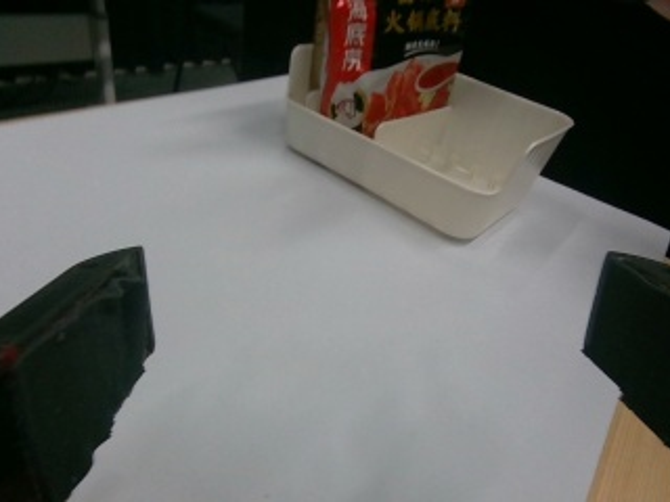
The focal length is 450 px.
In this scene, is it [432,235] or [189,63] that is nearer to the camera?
[432,235]

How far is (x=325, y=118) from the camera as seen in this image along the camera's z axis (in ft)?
1.30

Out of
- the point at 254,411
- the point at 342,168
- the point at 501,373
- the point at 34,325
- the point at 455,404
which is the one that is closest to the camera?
the point at 34,325

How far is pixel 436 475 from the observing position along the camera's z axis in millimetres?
210

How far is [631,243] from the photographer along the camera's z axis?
0.43 m

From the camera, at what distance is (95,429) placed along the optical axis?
7.3 centimetres

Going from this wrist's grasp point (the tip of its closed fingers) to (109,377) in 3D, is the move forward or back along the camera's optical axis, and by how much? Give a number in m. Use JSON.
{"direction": "back", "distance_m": 0.036}

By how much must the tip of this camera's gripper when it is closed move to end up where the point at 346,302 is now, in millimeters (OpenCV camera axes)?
(-1, 26, 179)

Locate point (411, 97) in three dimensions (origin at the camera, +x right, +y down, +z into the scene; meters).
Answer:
(0.071, -0.143, 0.420)

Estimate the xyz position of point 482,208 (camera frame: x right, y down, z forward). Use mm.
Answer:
(113, -33, 350)

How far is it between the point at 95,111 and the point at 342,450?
404 millimetres

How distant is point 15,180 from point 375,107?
0.29 meters

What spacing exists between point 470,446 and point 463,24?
356 mm

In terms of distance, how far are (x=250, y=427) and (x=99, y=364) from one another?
15.1cm

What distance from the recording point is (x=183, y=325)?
0.822 feet

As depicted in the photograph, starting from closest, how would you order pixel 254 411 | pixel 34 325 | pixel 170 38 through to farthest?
pixel 34 325, pixel 254 411, pixel 170 38

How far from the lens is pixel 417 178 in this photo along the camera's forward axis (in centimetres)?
36.3

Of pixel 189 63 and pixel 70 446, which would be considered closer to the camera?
pixel 70 446

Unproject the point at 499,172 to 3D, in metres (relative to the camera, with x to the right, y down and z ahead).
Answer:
(0.163, -0.078, 0.453)

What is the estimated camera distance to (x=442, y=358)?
0.27 metres

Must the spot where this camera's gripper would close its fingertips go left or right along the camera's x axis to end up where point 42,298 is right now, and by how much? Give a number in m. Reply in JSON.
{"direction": "left", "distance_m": 0.054}

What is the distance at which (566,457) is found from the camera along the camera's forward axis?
23.2 cm

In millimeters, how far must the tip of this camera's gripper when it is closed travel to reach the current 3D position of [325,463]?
128

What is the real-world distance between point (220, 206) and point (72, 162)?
0.424ft

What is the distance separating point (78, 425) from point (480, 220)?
336mm

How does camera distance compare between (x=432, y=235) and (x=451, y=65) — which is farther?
(x=451, y=65)

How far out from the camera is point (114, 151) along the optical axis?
386 mm
